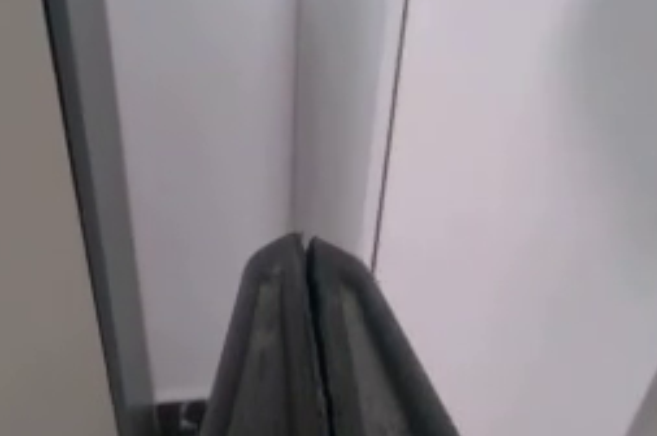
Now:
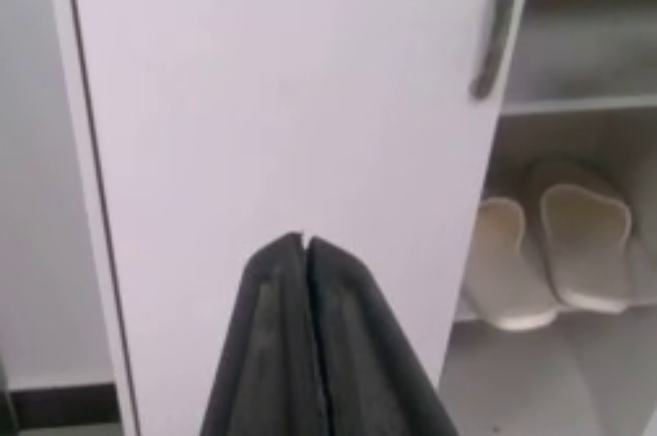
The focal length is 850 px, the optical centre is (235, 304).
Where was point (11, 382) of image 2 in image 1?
[159, 394]
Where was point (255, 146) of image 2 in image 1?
[529, 185]
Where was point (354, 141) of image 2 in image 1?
[621, 180]
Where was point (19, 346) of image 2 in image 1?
[175, 356]
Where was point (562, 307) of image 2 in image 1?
out of view
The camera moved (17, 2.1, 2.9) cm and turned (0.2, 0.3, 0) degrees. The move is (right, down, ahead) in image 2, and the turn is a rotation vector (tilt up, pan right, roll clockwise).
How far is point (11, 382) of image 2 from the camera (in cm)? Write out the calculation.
Same point in image 1: (159, 394)
Lens distortion: small
With the camera's turn undone = (159, 394) rotated by (-0.2, -0.3, 0) degrees = (154, 397)
Disparity in x = 154 - 11 = 143 px
Pixels from centre = 154 - 235 = -81 px
Depth = (focal length × move right - pixels from centre × move ahead) / disparity = (850 × 17 - (-81) × 2.9) / 143 = (14450 - (-234.9)) / 143 = 14684.9 / 143 = 102.7 cm
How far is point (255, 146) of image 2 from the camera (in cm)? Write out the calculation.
Same point in image 1: (529, 185)
Lens distortion: small
With the camera's turn undone = (529, 185) rotated by (-0.2, -0.3, 0) degrees = (524, 188)
Disparity in x = 524 - 255 = 269 px
Pixels from centre = 524 - 235 = 289 px
Depth = (focal length × move right - pixels from centre × move ahead) / disparity = (850 × 17 - 289 × 2.9) / 269 = (14450 - 838.1) / 269 = 13611.9 / 269 = 50.6 cm
